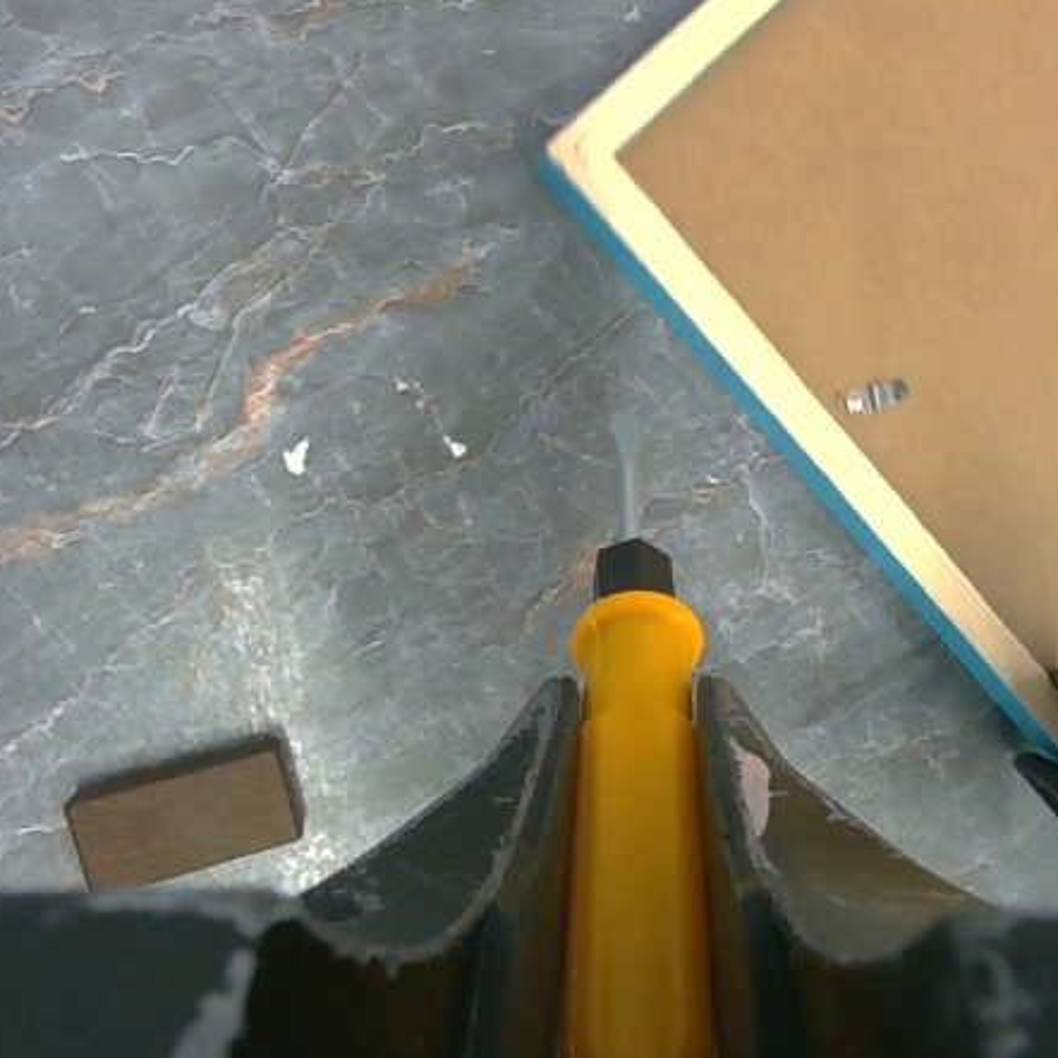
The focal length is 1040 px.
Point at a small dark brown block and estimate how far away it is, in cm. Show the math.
Pixel: (166, 819)
Endpoints: (170, 764), (200, 867)
Size in the image = sqrt((200 - 170)**2 + (867 - 764)**2) = 107 px
Physical size ~ 3.2 cm
Distance from the camera = focal length * physical size / size in the image = 1040 * 3.2 / 107 = 31.1 cm
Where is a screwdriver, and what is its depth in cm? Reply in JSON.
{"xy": [637, 939], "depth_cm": 10.3}
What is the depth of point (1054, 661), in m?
0.381
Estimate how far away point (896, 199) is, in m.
0.349
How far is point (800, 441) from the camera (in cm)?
34.5
